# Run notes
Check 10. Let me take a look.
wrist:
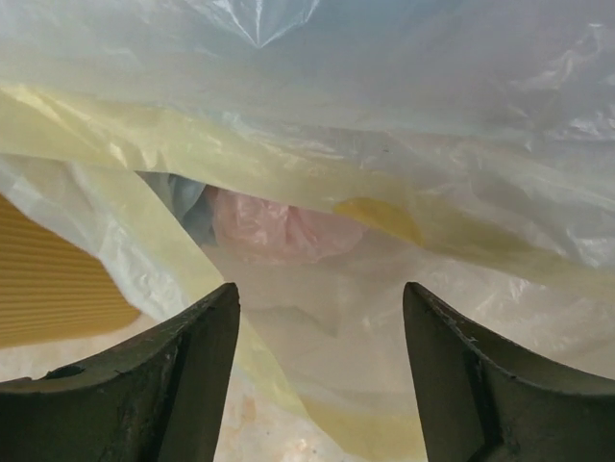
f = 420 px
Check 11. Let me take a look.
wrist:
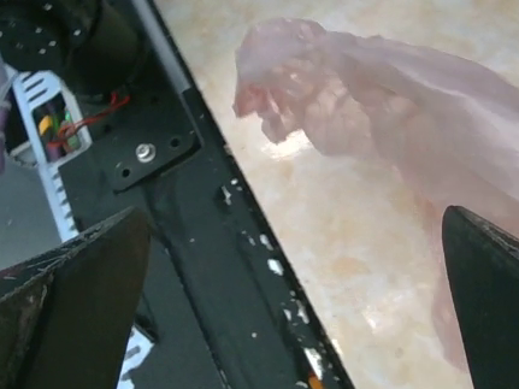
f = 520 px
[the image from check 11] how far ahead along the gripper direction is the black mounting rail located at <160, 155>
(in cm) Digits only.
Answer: 15
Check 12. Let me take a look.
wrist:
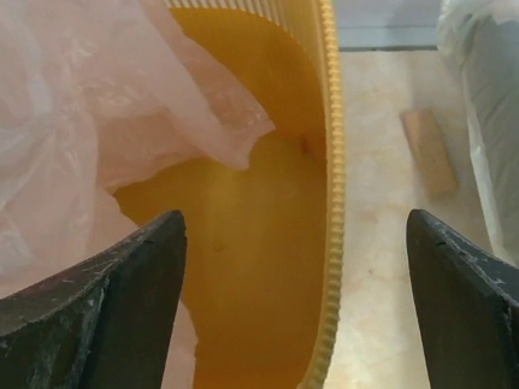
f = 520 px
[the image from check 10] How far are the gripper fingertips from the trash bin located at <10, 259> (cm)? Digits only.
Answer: 23
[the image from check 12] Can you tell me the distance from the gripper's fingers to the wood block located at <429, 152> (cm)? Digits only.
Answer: 32
